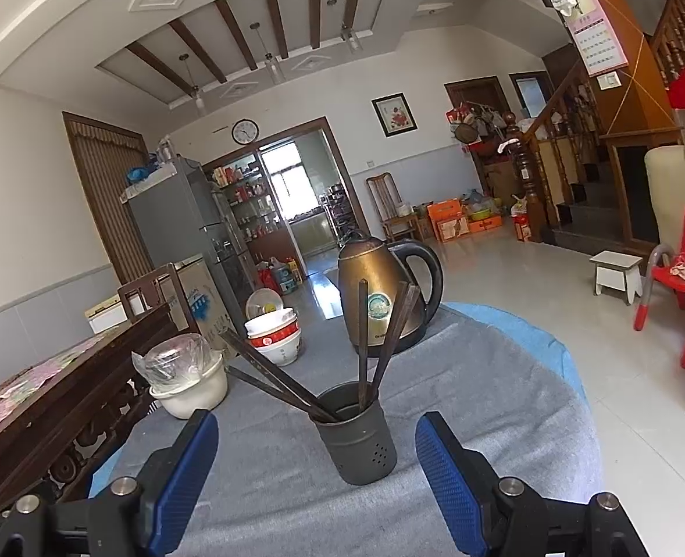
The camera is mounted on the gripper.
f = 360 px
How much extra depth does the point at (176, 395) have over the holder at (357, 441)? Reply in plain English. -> 26.4cm more distance.
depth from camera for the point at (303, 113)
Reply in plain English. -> I'd say 446.1cm.
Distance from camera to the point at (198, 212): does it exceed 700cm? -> No.
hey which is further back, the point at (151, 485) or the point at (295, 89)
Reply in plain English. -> That would be the point at (295, 89).
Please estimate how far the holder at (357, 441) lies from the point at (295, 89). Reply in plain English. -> Straight line: 492.9cm.
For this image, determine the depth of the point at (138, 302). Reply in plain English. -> 165.9cm from the camera.
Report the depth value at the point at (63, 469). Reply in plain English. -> 43.3cm or so.
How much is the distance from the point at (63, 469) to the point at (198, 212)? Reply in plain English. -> The distance is about 272.4cm.
